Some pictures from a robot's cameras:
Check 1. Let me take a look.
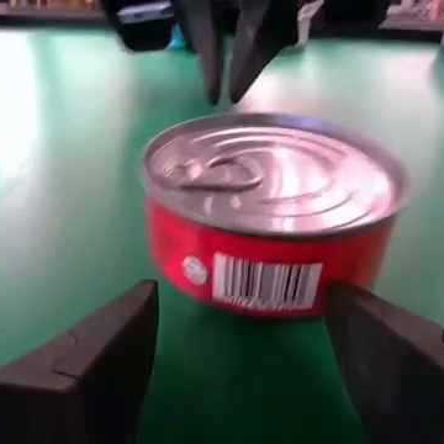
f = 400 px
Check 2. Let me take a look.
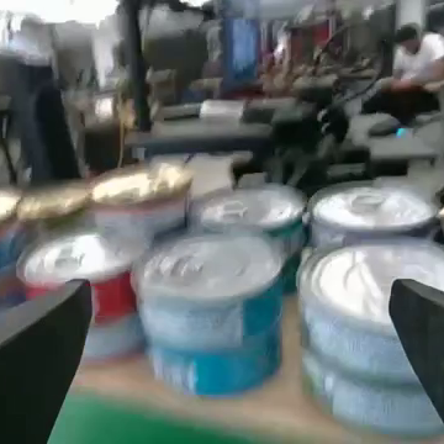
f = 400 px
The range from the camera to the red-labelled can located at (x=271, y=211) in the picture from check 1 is 4.1 in.
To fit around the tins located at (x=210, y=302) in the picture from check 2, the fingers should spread 3.1 in.
